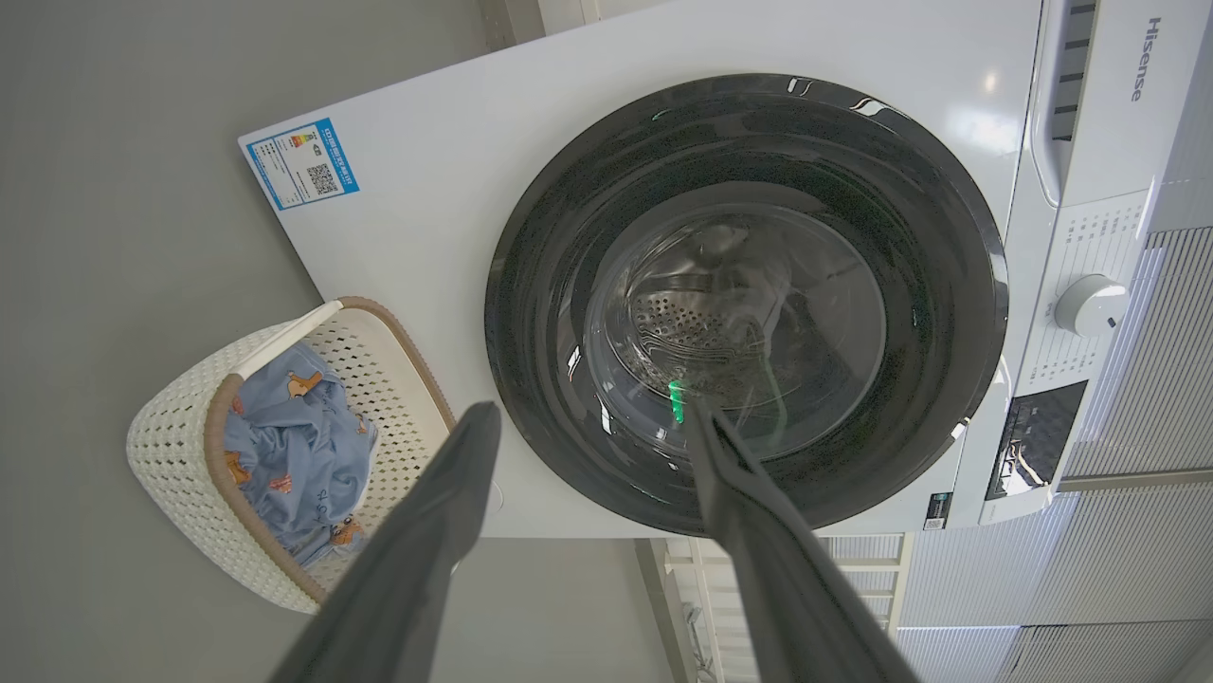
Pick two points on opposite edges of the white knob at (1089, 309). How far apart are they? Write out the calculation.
Actual size ≈ 5.2 cm
Opposite edges: (1077, 334), (1106, 276)
Size in pixels = √((1106 - 1077)² + (334 - 276)²) = 65 px
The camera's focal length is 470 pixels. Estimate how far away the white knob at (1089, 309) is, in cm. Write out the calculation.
Distance = focal length · actual size / size in pixels = 470 · 5.2 / 65 = 37.6 cm
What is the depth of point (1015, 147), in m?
0.33
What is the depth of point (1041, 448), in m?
0.47
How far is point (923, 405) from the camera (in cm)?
41.9
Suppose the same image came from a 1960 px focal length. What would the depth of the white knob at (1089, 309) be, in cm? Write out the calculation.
Distance = focal length · actual size / size in pixels = 1960 · 5.2 / 65 = 156.8 cm
